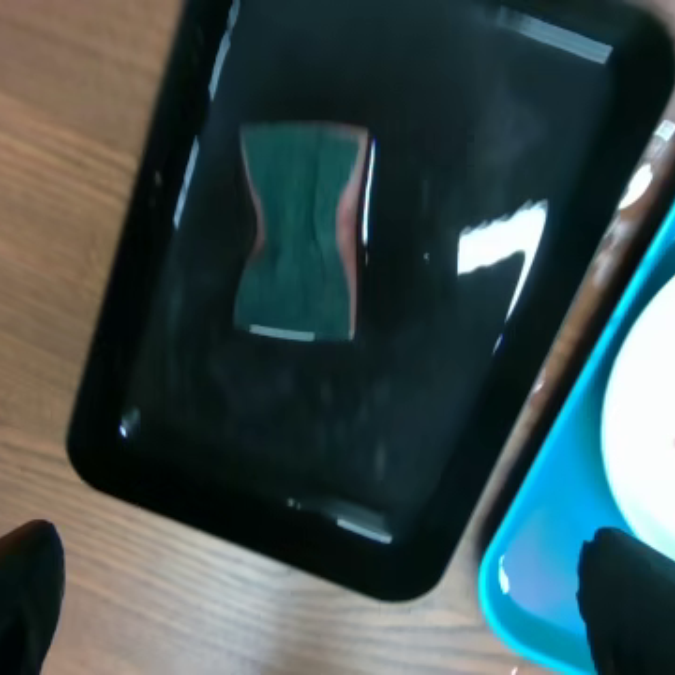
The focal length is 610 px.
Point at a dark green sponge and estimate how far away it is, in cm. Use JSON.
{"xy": [306, 158], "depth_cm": 25.2}
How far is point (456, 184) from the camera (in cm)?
27.5
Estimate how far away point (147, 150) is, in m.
0.247
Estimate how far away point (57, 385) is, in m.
0.323
